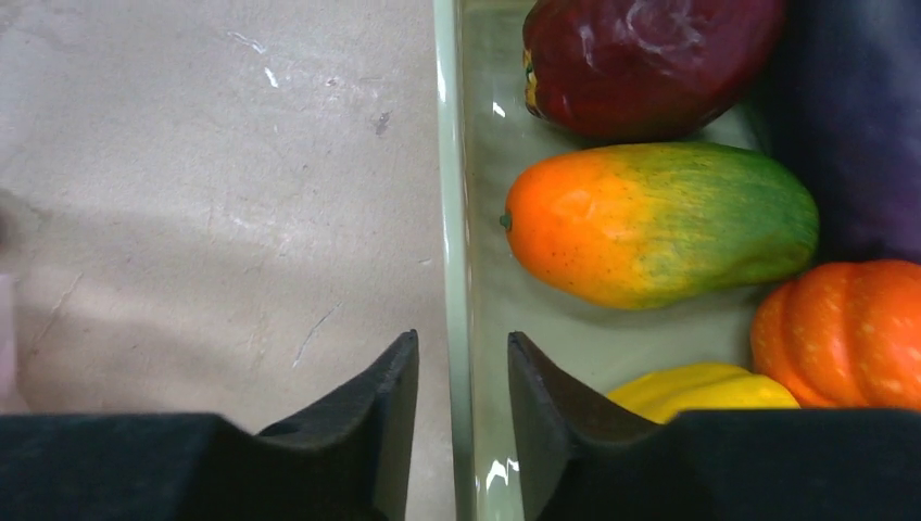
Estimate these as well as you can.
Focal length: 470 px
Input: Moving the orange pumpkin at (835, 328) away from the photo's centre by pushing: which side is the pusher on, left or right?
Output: Left
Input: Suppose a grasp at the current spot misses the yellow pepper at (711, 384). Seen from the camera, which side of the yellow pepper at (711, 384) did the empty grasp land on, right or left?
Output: Left
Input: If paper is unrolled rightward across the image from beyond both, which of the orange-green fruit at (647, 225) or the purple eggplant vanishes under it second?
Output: The purple eggplant
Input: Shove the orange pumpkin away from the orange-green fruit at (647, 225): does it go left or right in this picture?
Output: Right
